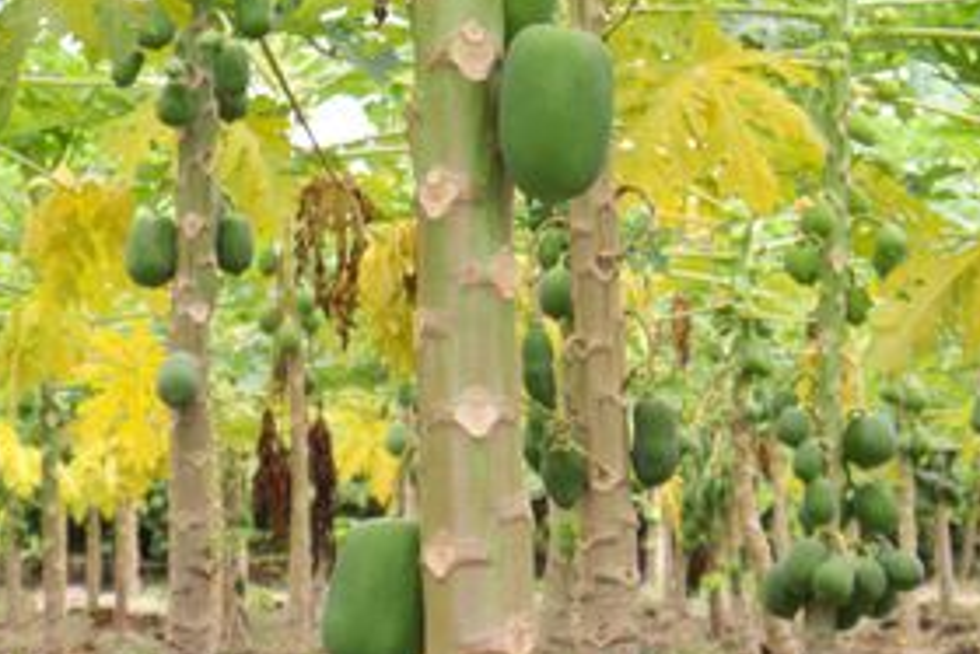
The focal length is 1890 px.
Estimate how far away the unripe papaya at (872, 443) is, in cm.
633.2
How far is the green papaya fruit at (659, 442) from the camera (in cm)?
498.0
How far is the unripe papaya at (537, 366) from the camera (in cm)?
501.2
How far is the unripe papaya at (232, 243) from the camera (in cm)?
613.7
